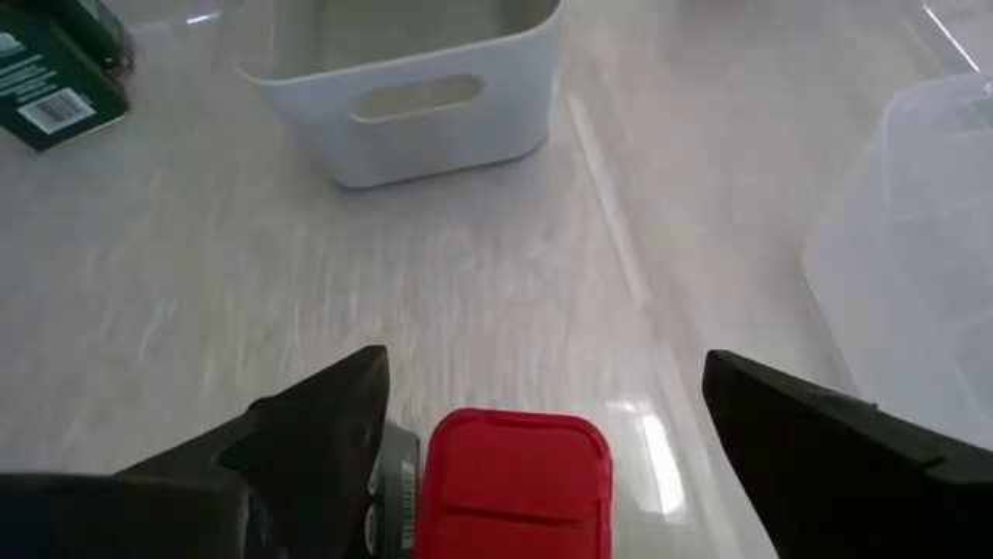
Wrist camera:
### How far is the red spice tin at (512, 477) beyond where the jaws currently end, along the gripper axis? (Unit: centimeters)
Approximately 0.7 cm

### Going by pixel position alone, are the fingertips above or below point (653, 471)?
Above

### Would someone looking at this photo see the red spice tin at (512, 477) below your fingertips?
Yes

